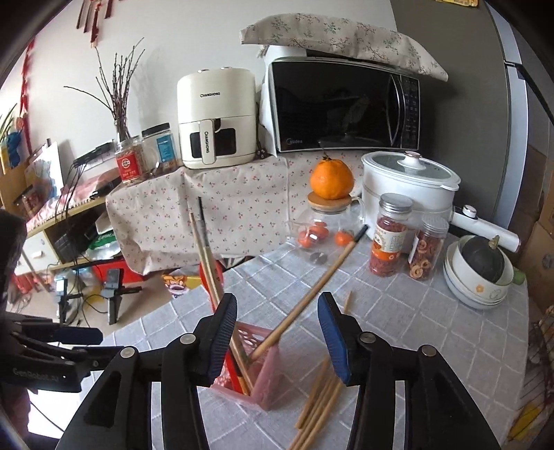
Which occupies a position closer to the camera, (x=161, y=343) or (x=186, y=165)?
(x=161, y=343)

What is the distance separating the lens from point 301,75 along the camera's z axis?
1.263ft

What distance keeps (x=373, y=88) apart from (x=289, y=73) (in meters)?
0.232

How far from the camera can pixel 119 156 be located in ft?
1.543

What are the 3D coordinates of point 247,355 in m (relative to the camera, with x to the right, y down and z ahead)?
(-0.032, 0.114, 0.195)

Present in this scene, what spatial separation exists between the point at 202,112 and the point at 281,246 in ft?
1.319

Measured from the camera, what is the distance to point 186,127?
484mm

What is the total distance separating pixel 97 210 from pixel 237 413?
0.918 meters

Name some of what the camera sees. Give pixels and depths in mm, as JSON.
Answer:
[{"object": "chopsticks", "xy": [317, 412], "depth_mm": 190}]

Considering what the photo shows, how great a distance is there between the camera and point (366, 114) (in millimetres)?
463

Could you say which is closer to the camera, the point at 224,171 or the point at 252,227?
the point at 224,171

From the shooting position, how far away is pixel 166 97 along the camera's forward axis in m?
0.603

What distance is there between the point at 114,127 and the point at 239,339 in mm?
977

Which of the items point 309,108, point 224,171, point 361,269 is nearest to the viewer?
point 361,269

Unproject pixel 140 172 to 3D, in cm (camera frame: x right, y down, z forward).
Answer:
(-41.6, -21.3, 51.8)

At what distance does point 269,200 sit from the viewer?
0.608 m

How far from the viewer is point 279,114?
438 millimetres

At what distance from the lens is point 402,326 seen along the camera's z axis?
273mm
